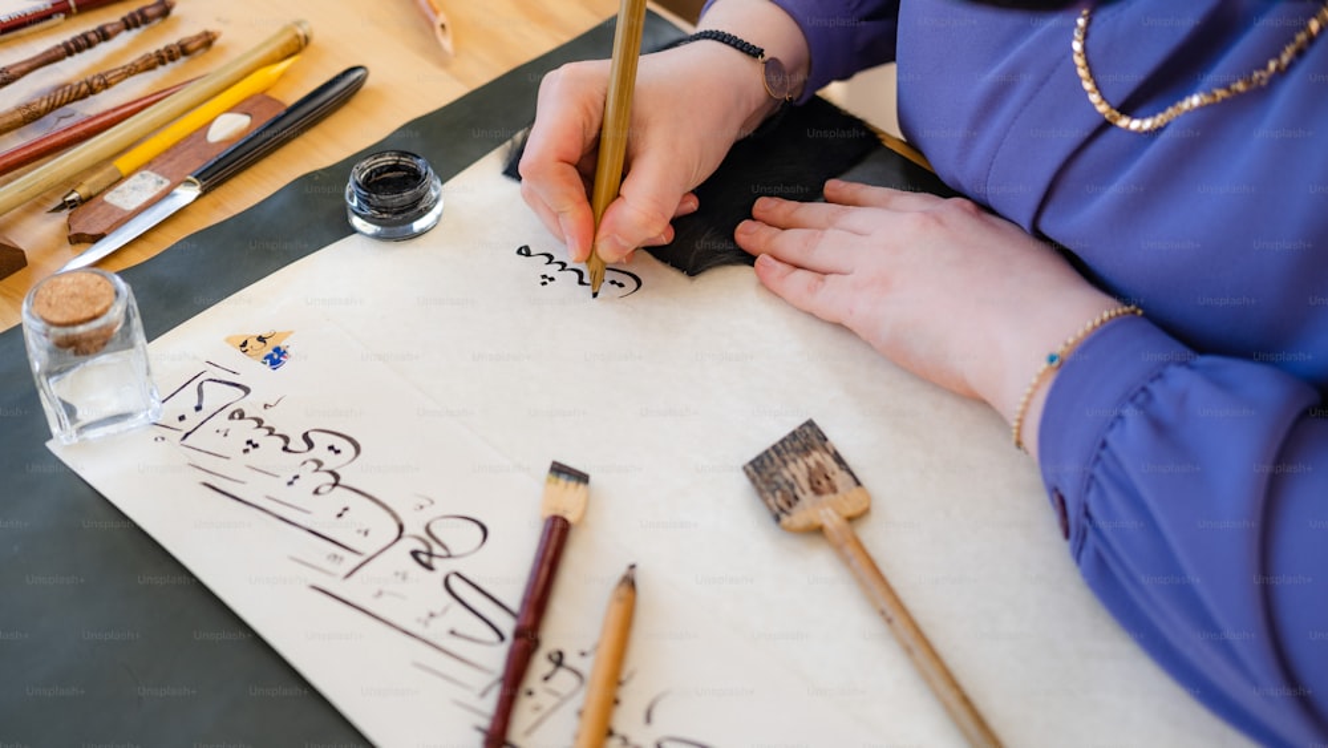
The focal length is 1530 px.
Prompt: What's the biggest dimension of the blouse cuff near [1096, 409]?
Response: 9.3 centimeters

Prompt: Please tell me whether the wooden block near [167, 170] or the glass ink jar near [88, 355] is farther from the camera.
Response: The wooden block

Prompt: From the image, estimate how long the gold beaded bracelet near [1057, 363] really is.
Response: 7.5 centimeters

